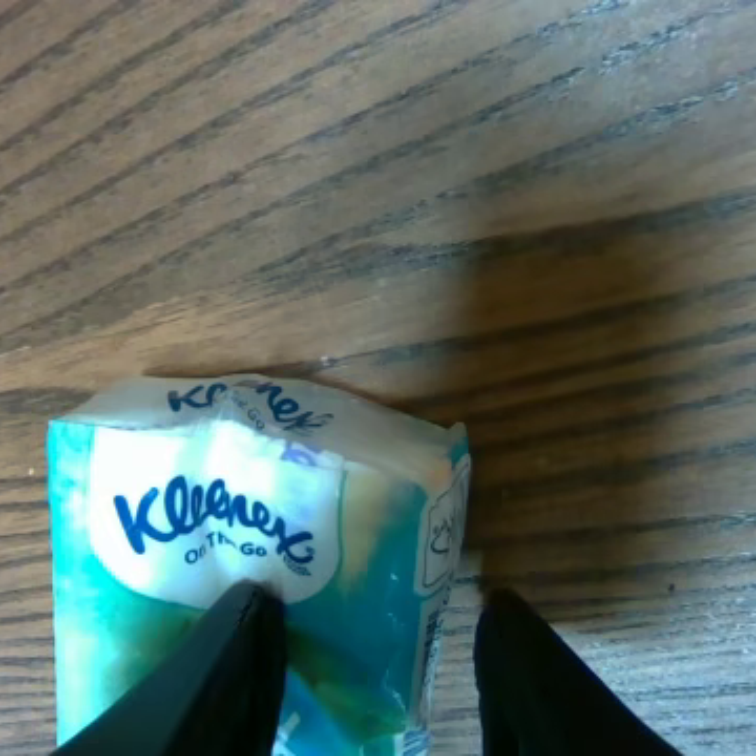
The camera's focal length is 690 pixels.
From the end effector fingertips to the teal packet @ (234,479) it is 29 millimetres.
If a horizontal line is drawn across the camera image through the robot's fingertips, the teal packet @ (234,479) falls above it.
